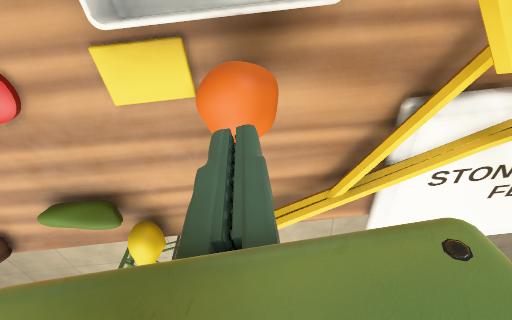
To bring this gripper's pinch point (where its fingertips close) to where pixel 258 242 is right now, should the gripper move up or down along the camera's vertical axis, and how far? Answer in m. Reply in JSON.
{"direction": "down", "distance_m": 0.043}

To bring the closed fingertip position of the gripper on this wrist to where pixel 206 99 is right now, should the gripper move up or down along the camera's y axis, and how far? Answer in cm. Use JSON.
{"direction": "up", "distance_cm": 2.7}

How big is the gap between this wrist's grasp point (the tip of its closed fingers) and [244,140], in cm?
3.8

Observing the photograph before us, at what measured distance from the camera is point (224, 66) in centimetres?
17.1

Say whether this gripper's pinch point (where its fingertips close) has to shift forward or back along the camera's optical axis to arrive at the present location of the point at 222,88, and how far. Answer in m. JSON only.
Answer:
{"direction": "forward", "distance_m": 0.022}

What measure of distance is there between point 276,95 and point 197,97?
65 mm

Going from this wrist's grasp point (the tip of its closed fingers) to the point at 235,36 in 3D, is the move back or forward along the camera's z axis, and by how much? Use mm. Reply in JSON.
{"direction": "forward", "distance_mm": 85}

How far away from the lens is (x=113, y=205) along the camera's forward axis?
0.338m

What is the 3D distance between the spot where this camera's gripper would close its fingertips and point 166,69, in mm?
146

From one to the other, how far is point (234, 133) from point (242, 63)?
0.053m

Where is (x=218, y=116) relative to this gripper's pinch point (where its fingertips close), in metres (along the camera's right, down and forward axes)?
(-0.018, -0.014, 0.034)

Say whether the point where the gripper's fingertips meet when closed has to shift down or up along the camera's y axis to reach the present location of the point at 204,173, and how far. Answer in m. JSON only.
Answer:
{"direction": "down", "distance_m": 0.026}

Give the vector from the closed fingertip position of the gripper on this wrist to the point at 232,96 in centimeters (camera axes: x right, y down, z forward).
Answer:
(-0.6, -2.6, 2.2)

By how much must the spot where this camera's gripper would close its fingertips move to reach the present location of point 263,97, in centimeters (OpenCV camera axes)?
(1.7, -2.8, 3.1)

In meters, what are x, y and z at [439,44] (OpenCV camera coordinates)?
(0.199, -0.125, 0.246)

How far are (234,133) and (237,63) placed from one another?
0.174 ft

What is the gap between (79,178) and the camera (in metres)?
0.320

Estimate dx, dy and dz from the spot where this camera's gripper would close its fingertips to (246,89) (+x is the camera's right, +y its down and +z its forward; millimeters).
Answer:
(4, -31, 21)

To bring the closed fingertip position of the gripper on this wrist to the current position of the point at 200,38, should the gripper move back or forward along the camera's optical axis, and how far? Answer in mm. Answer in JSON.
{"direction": "forward", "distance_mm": 85}

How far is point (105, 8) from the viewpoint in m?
0.190
